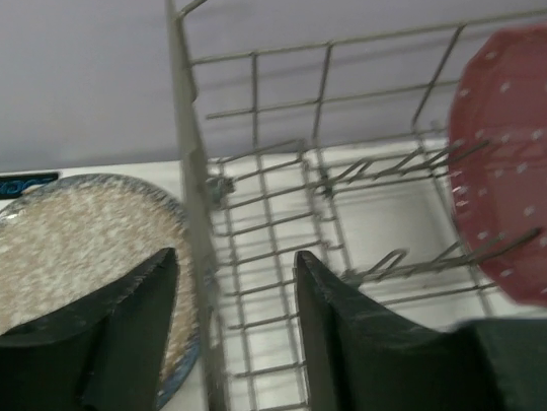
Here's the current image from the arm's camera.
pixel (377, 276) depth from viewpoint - 15.3 in
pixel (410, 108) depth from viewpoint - 17.0 in
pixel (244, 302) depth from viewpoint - 15.0 in
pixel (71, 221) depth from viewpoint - 16.4 in
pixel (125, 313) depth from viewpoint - 3.4 in
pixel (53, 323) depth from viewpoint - 3.0 in
